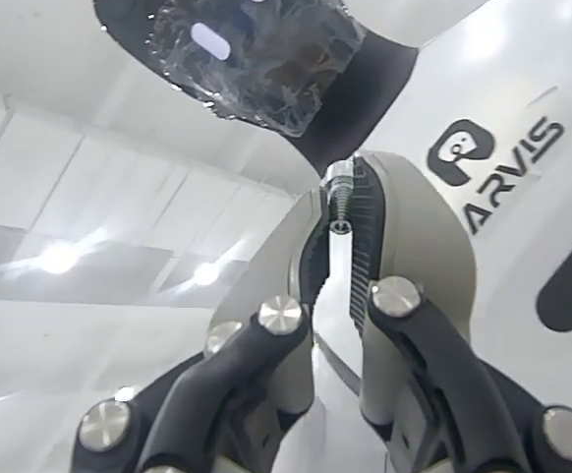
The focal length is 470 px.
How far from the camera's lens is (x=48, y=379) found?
576.7 cm

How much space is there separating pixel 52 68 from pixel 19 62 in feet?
0.79

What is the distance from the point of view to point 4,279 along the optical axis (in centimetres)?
491.5

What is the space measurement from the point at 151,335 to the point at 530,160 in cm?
617.4

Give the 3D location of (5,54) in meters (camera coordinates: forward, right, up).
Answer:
(3.572, -2.125, 1.391)

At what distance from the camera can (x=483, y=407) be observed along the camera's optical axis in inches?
2.79

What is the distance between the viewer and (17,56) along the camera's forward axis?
141.87 inches

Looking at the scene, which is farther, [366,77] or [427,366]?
[366,77]

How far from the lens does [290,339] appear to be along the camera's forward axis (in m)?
0.09

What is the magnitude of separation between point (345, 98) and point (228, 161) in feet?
14.97

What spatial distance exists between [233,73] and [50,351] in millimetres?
5853

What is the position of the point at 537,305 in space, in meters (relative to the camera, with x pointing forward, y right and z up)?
(0.201, 0.112, -0.030)

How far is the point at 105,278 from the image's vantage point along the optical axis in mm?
5342

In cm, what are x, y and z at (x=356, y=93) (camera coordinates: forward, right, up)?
(33.3, 5.6, 10.5)

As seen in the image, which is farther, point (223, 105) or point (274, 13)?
point (223, 105)

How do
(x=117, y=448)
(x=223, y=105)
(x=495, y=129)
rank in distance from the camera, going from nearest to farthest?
1. (x=117, y=448)
2. (x=495, y=129)
3. (x=223, y=105)

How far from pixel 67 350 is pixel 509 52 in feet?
19.89

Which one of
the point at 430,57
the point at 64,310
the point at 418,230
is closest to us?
the point at 418,230

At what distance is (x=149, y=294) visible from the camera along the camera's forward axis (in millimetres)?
5729

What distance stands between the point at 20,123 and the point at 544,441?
176.10 inches

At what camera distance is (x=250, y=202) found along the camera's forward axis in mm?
5258

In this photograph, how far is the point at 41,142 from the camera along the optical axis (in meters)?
4.04

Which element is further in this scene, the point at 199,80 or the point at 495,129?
the point at 199,80
